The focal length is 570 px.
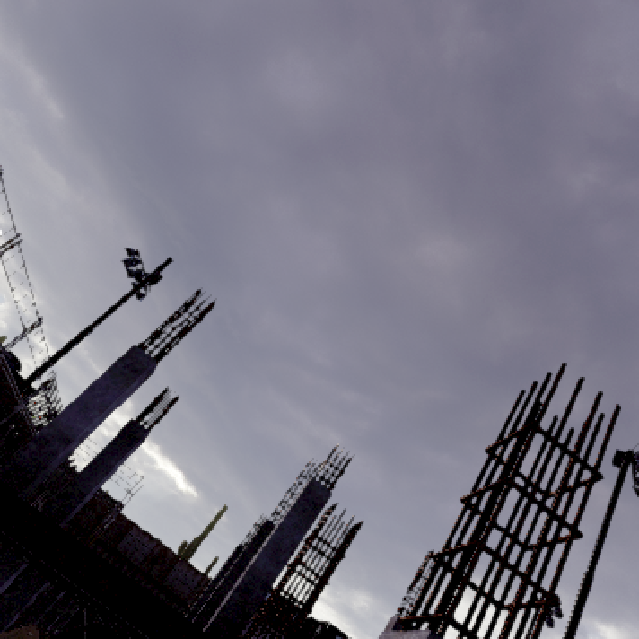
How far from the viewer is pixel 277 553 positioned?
1188 centimetres

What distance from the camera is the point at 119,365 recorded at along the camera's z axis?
13.0 metres

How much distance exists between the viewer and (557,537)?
3023 millimetres

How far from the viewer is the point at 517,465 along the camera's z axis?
301 centimetres

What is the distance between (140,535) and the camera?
133 ft

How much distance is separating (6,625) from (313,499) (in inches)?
490

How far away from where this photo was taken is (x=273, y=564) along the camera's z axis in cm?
1175

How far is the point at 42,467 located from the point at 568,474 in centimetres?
1105

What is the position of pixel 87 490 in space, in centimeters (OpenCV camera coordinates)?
(-634, 485, 1616)

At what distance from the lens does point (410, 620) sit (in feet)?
9.12

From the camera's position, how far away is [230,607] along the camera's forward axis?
11.1m

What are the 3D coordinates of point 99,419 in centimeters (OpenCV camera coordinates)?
(-459, 220, 1250)

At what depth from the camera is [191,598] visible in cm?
3940

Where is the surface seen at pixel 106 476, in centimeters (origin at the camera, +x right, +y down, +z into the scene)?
(-596, 457, 1660)

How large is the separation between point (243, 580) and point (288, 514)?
1633 mm

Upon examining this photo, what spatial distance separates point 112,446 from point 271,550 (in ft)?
23.5
